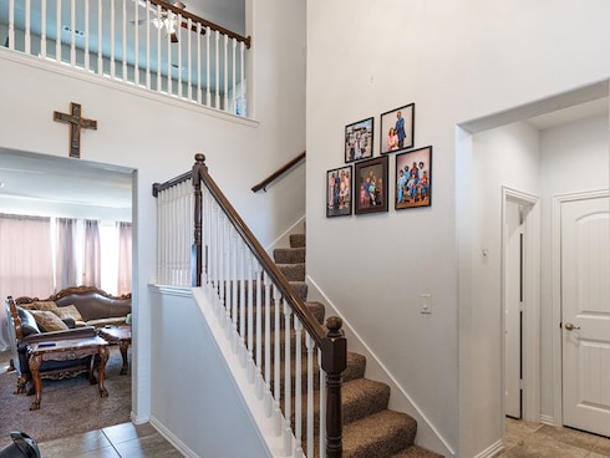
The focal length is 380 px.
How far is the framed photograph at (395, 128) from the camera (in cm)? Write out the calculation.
Edges: (413, 103), (381, 154)
Real size ≈ 44.1 cm
Size in pixels = √((413 − 381)² + (154 − 103)²) = 60 px
Depth = focal length × real size / size in pixels = 380 × 44.1 / 60 = 279.3 cm
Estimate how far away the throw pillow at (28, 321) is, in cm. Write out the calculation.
Edges: (20, 306), (27, 336)
Real size ≈ 37.0 cm
Size in pixels = √((27 − 20)² + (336 − 306)²) = 31 px
Depth = focal length × real size / size in pixels = 380 × 37.0 / 31 = 453.5 cm
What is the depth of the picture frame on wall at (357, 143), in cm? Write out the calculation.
Edges: (359, 120), (359, 160)
Real size ≈ 31.4 cm
Size in pixels = 160 − 120 = 40 px
Depth = focal length × real size / size in pixels = 380 × 31.4 / 40 = 298.3 cm
